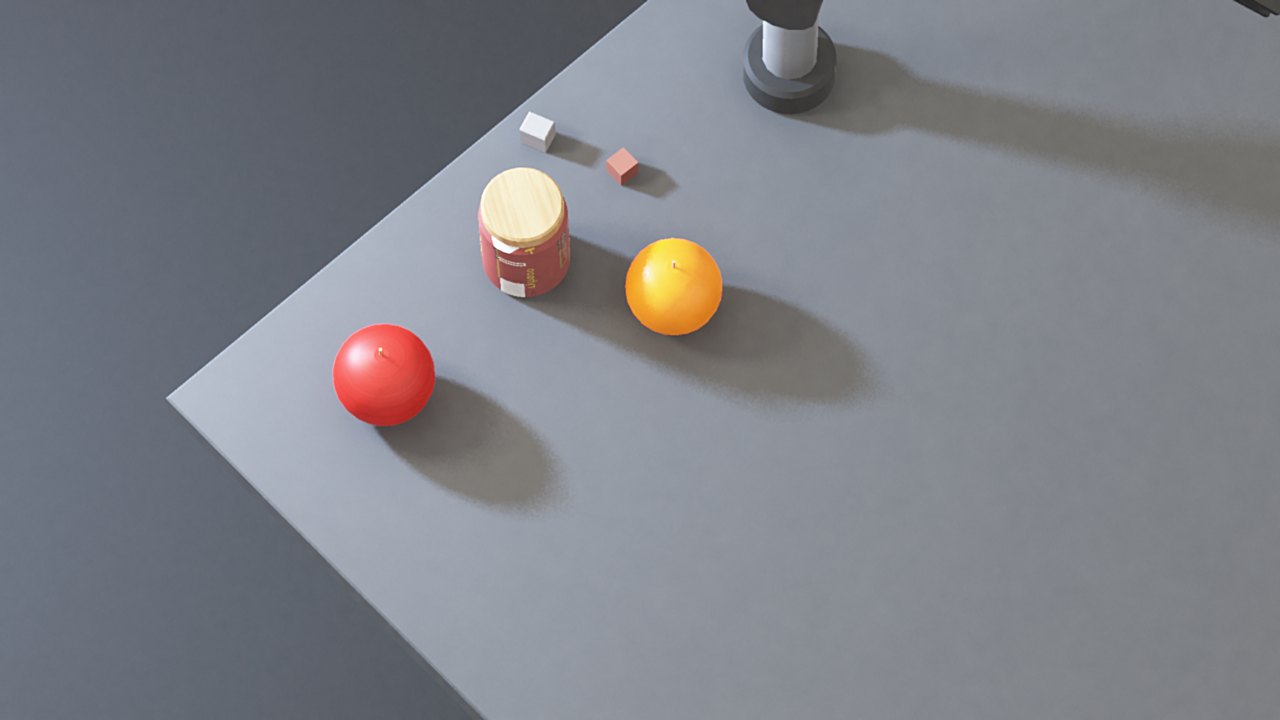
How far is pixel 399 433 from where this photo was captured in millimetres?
3898

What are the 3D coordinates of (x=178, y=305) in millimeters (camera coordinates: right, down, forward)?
(-443, -52, 4653)

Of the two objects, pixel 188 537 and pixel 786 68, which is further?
pixel 188 537

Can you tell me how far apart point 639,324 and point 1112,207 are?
0.40 metres

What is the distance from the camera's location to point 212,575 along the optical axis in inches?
178.45

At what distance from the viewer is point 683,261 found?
3882mm

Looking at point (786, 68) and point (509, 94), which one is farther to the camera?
point (509, 94)

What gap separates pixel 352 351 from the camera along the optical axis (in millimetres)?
3853

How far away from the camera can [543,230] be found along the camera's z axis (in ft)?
12.66

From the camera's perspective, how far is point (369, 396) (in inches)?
151.31

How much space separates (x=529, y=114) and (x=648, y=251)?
0.18 meters

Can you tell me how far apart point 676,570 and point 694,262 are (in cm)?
24.9

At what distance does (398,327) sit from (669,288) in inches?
8.61

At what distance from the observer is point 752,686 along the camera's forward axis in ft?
12.47

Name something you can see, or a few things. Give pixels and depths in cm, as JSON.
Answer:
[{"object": "block", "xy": [537, 132], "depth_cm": 398.7}, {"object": "jar", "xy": [524, 232], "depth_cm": 386.0}]

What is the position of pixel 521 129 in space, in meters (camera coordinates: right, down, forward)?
(-0.098, -0.190, 3.989)

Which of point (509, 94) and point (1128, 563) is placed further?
point (509, 94)

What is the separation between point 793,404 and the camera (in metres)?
3.91
